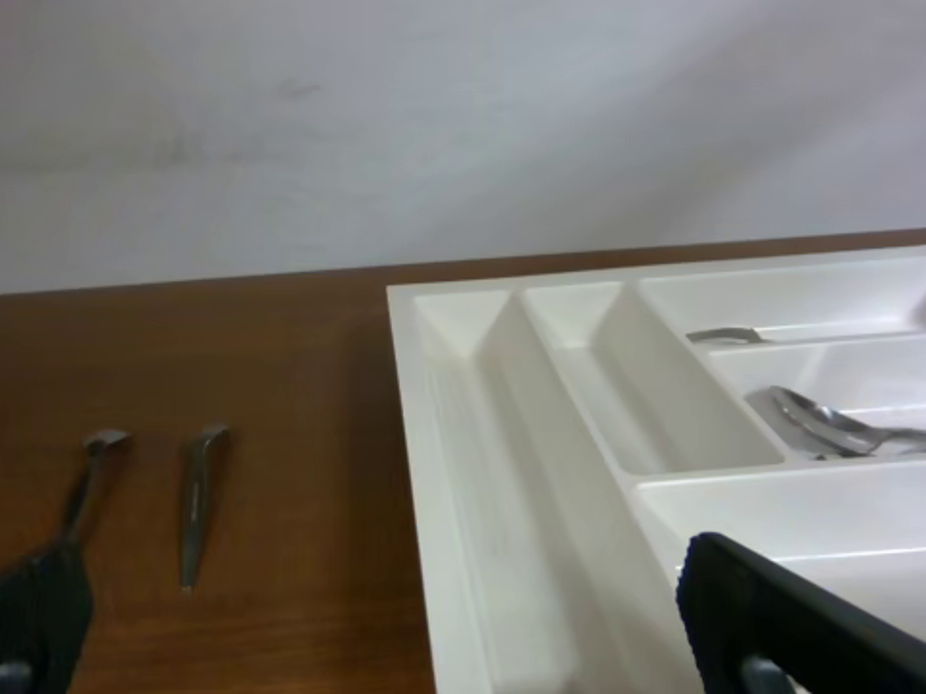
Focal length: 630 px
Should the end effector go left or right so it's aligned with the spoon at pixel (x=840, y=430)?
right
Measure the sideways offset of the utensil at pixel (x=197, y=482) from the jaws. In millimetres, please. Number only. Count right as positive.
-111
How far ahead of your fingertips is the utensil at pixel (x=197, y=482), counting only the way the gripper faces (millimetres)? Number only.
219
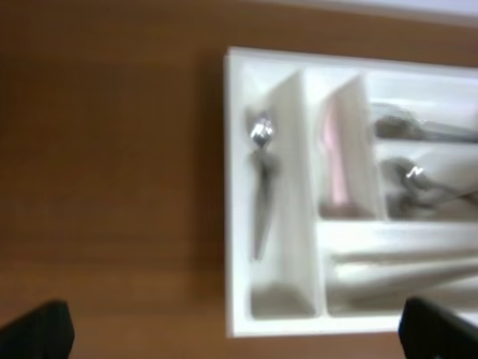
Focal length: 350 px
Should the end effector go left or right so it's aligned with the spoon at pixel (x=260, y=132)?
right
How far ahead of your fingertips is the spoon at pixel (x=260, y=132), counting only the way the gripper faces (millimetres)? Number only.
370
